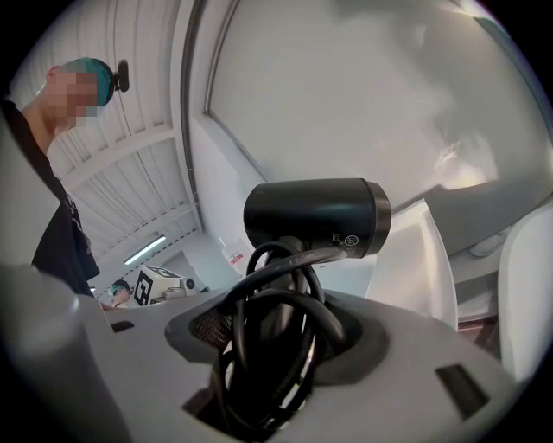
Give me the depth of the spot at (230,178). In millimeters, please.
1044 mm.
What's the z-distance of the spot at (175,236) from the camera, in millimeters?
Approximately 3198 mm.
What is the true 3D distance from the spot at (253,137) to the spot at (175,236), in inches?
The distance is about 148.0 in.
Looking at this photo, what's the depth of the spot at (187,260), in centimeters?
That's 336.1 cm.
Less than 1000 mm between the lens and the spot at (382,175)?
yes
